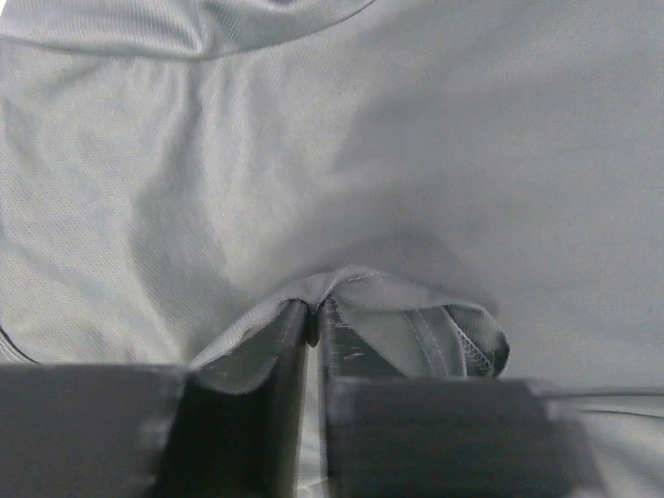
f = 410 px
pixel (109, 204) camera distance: 18.9cm.
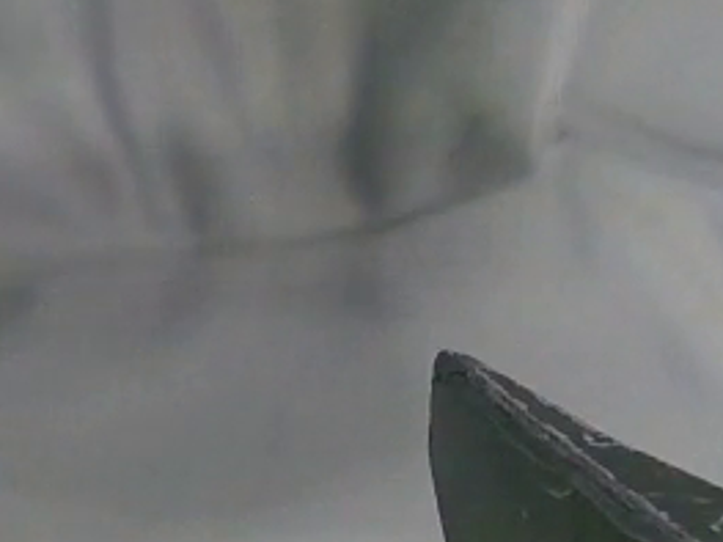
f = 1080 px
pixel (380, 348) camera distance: 22.8cm.
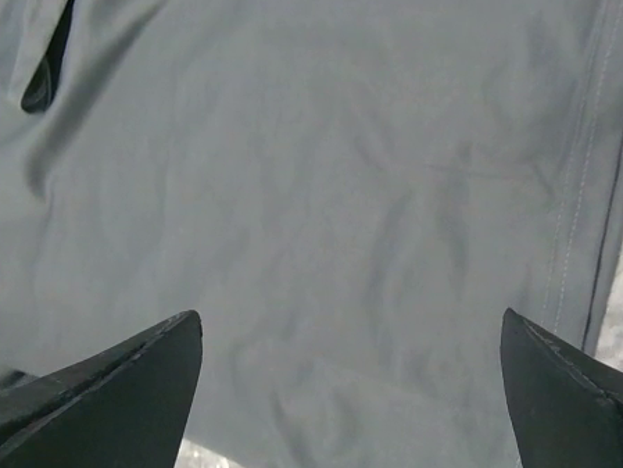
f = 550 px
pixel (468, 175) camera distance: 25.3cm.
